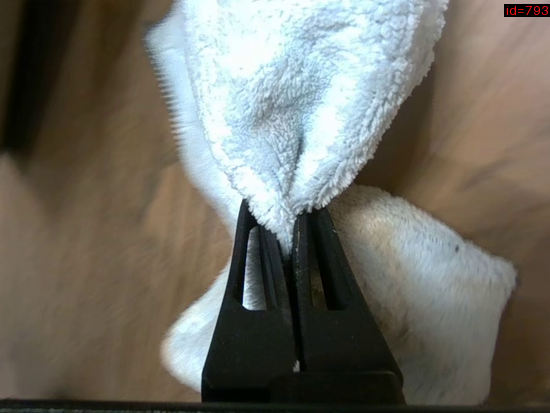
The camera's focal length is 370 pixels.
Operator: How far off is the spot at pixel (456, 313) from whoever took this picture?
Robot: Approximately 123 mm
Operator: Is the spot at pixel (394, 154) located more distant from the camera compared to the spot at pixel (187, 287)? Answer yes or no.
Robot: No
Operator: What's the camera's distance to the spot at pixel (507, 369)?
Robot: Approximately 137 mm
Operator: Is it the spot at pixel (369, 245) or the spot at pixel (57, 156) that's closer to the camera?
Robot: The spot at pixel (369, 245)
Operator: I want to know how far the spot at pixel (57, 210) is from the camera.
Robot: Approximately 244 mm
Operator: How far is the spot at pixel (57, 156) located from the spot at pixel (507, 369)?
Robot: Approximately 255 mm
